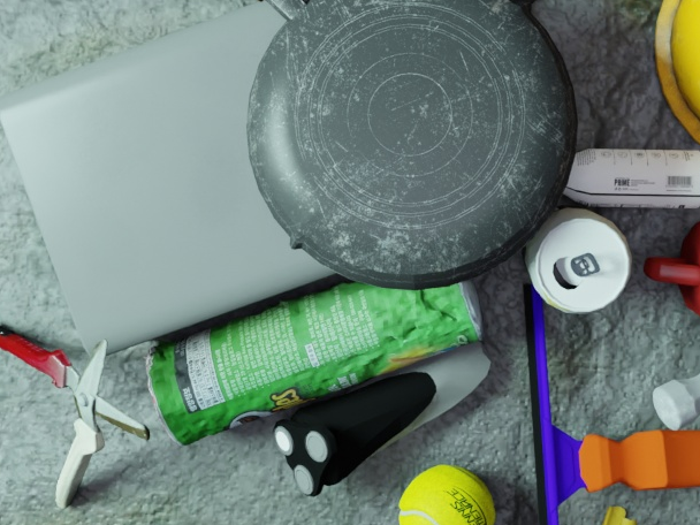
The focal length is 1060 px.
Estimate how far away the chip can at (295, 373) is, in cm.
72.3
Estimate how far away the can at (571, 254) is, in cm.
69.4
